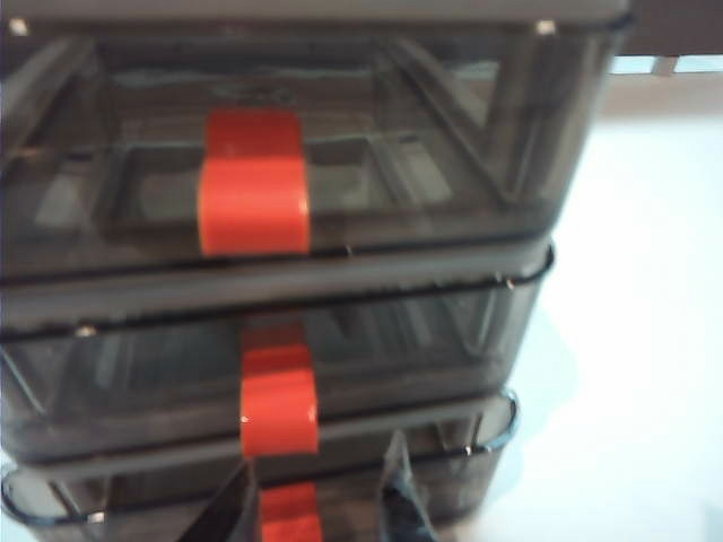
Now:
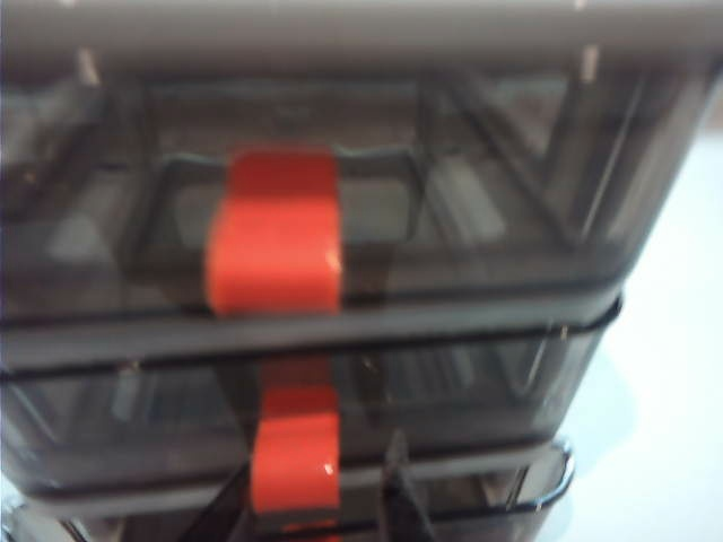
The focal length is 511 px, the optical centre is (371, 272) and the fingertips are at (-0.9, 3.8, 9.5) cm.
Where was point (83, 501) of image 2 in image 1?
[71, 465]
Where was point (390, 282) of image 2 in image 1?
[349, 237]
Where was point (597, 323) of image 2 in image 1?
[535, 275]
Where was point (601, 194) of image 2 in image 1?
[527, 161]
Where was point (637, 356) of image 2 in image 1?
[574, 318]
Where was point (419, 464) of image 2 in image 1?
[383, 417]
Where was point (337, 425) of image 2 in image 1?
[313, 378]
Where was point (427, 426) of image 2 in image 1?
[390, 383]
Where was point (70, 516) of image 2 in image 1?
[59, 479]
